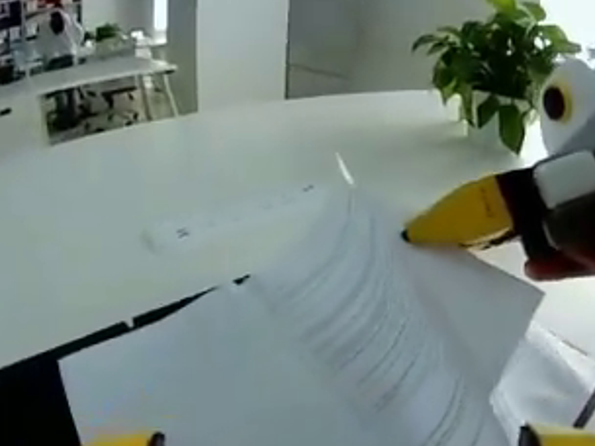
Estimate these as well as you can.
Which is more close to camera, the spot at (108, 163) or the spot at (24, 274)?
spot at (24, 274)
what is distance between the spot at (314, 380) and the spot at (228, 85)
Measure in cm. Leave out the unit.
279.3
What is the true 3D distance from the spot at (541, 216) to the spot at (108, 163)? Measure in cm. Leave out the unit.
73.4
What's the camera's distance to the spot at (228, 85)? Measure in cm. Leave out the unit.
280.2
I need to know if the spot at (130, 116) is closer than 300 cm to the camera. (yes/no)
no
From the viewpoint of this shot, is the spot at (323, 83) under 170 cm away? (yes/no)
no
